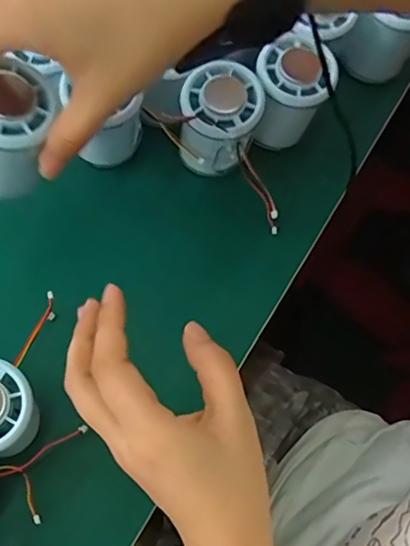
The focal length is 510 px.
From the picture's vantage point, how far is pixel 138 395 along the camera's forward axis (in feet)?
0.767

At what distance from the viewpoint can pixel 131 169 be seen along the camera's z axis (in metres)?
0.431

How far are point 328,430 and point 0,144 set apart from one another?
0.376 metres

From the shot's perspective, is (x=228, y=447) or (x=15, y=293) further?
(x=15, y=293)

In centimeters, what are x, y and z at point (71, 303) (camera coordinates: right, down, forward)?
(-11.9, 2.9, 43.9)

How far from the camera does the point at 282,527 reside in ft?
1.391

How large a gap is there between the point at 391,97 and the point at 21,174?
33.5 centimetres

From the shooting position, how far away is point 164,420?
234 mm

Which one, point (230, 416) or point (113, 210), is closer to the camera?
point (230, 416)

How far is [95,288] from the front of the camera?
44.6cm

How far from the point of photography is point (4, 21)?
0.805 feet

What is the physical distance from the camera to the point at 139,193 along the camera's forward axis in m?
0.439

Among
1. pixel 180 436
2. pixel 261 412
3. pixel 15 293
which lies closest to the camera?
pixel 180 436

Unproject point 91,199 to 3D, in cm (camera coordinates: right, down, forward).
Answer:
(-9.6, -5.7, 43.3)

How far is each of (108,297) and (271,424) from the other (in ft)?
1.052

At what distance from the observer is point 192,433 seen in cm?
23.6

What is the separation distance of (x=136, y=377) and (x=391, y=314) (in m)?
0.810

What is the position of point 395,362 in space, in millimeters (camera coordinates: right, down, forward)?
(332, 168, 948)

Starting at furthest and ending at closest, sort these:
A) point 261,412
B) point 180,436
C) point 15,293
point 261,412, point 15,293, point 180,436

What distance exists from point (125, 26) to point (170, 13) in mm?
21

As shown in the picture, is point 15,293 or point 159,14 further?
point 15,293

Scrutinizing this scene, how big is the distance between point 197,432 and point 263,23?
0.187 m

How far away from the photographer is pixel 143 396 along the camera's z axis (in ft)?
0.770
